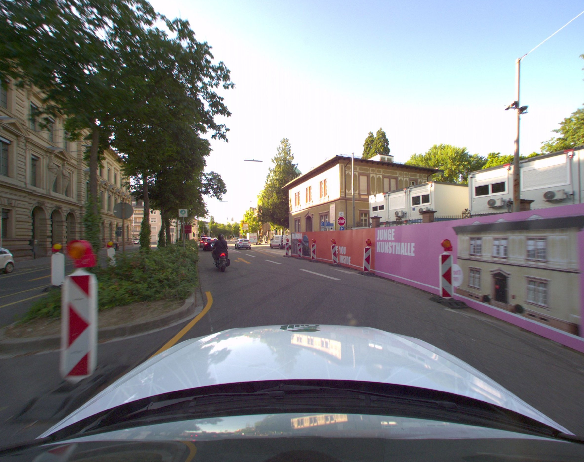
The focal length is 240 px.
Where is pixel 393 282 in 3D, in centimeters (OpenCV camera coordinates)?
(347, 176, 809)

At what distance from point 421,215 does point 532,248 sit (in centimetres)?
1657

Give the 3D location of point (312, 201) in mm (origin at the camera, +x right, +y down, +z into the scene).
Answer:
(2897, -4007, 33454)

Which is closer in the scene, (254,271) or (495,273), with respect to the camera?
(495,273)

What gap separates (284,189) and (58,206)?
1160 inches

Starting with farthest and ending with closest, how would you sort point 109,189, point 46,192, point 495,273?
point 109,189 → point 46,192 → point 495,273

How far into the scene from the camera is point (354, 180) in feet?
80.1

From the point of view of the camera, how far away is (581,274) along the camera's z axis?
3.08 metres

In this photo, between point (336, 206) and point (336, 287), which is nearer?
point (336, 287)

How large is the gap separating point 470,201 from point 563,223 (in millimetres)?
14590

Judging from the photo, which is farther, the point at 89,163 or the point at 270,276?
the point at 270,276

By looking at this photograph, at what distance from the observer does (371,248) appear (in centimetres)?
1017

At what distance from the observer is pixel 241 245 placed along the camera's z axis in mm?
31519

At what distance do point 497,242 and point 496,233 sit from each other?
6.6 inches

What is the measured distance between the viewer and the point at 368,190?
2850 centimetres

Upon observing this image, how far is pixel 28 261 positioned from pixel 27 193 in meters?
6.00

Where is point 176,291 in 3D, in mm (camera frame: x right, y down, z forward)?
(-2667, 1375, 5542)

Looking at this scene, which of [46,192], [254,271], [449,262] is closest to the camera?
[449,262]

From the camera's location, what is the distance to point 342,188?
27030 millimetres

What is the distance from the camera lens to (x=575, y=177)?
11.2 metres

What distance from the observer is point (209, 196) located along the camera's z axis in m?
23.5

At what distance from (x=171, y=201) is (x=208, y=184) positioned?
674 centimetres

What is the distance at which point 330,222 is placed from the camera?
28829 millimetres
